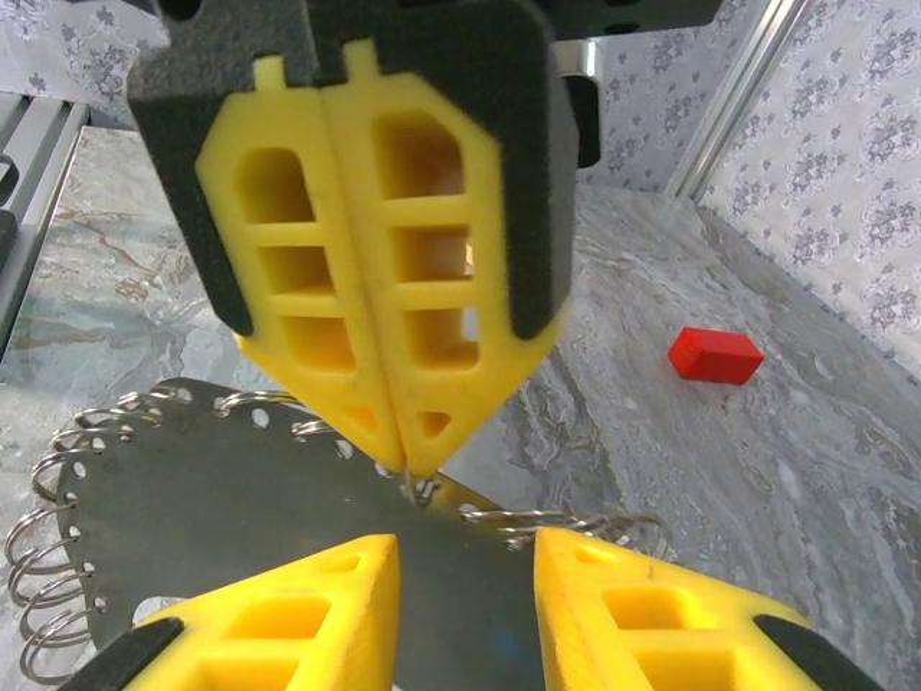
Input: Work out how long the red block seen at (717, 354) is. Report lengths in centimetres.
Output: 6.9
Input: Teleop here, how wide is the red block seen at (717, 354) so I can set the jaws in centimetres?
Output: 4.0
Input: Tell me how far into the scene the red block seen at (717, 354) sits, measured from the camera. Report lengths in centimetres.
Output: 42.0
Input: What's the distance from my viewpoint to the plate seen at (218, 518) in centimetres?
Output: 13.8
